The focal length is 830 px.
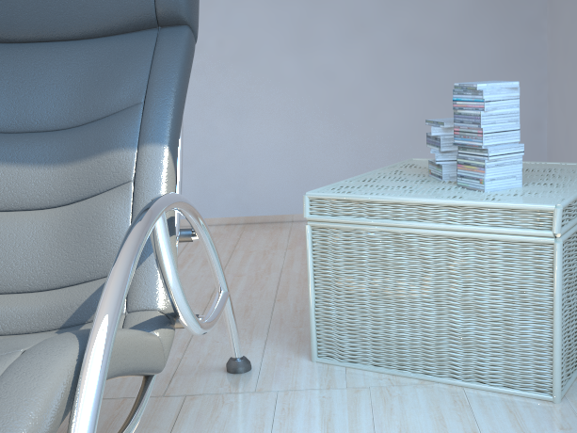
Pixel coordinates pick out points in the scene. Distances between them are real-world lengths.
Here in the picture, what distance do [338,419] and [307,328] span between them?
0.72 m

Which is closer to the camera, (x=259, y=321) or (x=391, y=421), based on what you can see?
(x=391, y=421)

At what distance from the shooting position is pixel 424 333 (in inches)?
89.0

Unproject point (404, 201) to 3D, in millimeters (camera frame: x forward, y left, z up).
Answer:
(2214, -309, 39)

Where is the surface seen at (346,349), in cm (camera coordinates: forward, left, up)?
(241, -17, -39)

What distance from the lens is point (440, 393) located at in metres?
2.19

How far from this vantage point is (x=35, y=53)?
2.02m

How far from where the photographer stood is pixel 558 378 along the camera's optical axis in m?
2.07

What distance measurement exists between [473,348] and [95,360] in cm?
138

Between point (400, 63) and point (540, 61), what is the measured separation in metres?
0.74

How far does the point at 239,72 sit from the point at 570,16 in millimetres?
1687

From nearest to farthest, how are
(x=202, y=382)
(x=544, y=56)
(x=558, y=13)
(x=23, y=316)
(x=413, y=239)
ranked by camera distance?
(x=23, y=316)
(x=413, y=239)
(x=202, y=382)
(x=558, y=13)
(x=544, y=56)

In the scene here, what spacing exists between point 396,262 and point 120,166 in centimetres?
83

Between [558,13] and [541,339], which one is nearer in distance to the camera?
[541,339]

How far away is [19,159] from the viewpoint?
74.0 inches

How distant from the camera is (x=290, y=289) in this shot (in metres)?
3.25

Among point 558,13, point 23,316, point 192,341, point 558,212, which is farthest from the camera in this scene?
point 558,13

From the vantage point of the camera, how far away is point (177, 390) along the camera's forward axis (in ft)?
7.68

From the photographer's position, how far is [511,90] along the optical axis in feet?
7.34

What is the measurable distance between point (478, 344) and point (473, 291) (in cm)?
15

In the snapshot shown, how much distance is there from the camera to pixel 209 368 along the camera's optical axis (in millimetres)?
2486

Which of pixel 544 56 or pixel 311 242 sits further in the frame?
pixel 544 56

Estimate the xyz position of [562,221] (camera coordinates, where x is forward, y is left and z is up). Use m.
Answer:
(2.08, -0.69, -0.01)
